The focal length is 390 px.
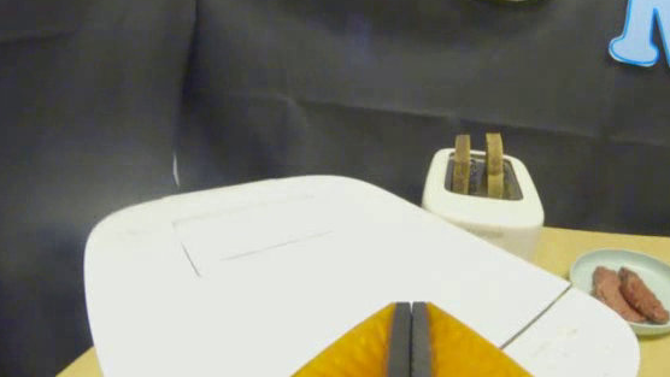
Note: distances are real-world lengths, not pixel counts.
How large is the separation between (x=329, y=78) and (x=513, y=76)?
0.371m

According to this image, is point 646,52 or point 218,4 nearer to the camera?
point 646,52

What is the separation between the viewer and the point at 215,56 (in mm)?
821

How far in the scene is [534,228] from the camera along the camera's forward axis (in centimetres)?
35.7

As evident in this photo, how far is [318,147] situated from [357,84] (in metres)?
0.174

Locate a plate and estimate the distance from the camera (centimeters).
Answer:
[668, 281], 44.3 centimeters

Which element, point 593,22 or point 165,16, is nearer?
point 593,22

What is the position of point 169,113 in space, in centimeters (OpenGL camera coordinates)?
(-41.6, 19.2, -87.5)

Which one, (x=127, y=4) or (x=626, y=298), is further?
(x=127, y=4)

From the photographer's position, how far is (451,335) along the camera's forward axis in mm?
118

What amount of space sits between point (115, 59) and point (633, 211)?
1.204 m

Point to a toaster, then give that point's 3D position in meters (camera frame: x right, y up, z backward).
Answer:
[482, 195], at (0.171, -0.012, -0.426)

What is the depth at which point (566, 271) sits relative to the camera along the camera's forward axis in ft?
1.746

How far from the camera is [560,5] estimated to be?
563 millimetres

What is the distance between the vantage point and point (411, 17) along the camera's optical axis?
2.173 feet

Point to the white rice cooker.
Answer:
(307, 281)

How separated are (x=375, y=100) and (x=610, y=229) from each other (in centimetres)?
62.6

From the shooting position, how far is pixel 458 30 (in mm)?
646

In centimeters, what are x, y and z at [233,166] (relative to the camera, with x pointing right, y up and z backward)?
(-24.6, 5.3, -90.4)

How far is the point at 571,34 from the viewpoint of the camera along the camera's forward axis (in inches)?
22.86
